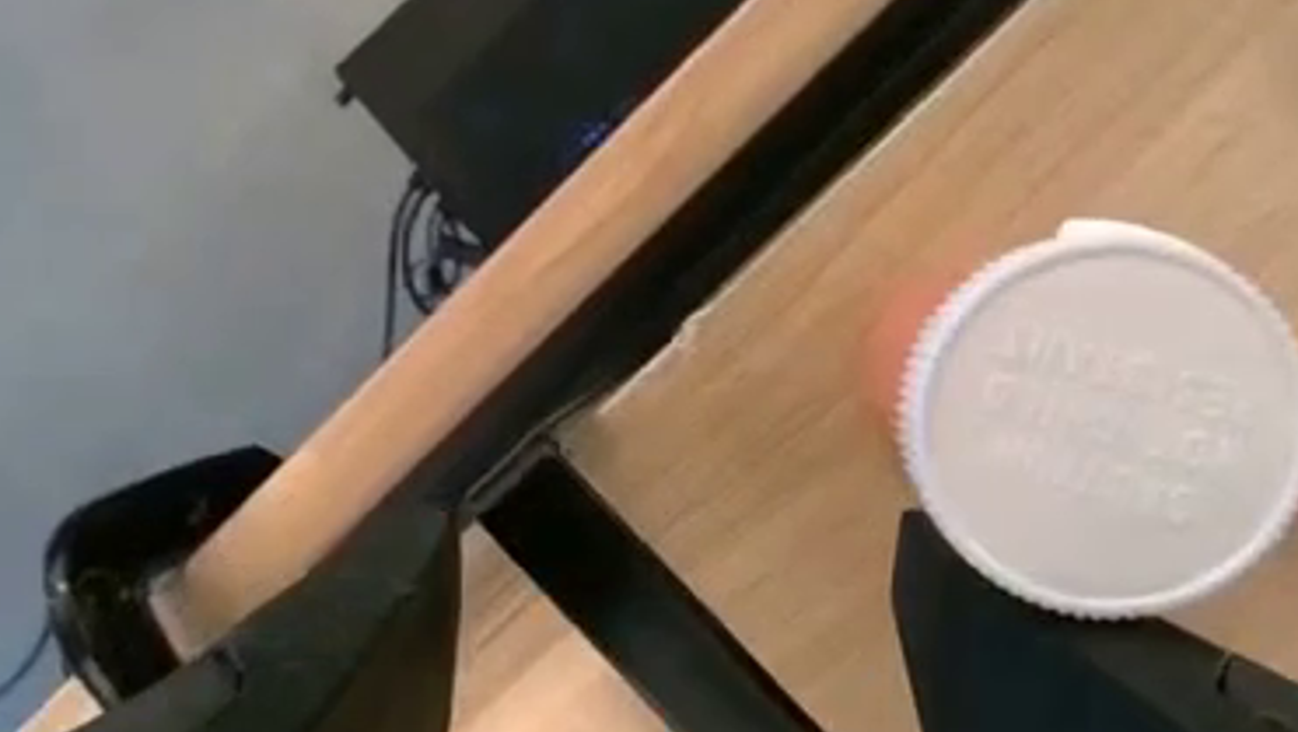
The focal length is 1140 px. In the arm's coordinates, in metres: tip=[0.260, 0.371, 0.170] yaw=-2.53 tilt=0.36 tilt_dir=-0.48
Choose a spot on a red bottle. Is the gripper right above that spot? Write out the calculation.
Red bottle: at (1114, 415)
Spot straight below the gripper: (720, 517)
Gap right in the image ≈ 0.031 m
Gap up in the image ≈ 0.016 m
Image right, in the arm's axes = (cos(yaw), sin(yaw)) = (cos(-2.53), sin(-2.53)) = (-0.819, -0.574)
Image up, in the arm's axes = (-sin(yaw), cos(yaw)) = (0.574, -0.819)
Move = gap right × image right + gap up × image up = 0.031 × (-0.819, -0.574) + 0.016 × (0.574, -0.819) = (-0.016, -0.031) m
New position = tip + move = (0.260, 0.371) + (-0.016, -0.031) = (0.244, 0.340) m
Length of the move = √((-0.016)² + (-0.031)²) = 0.035 m
Lined up (within 0.02 m)? 0.035 ≥ 0.02, so no
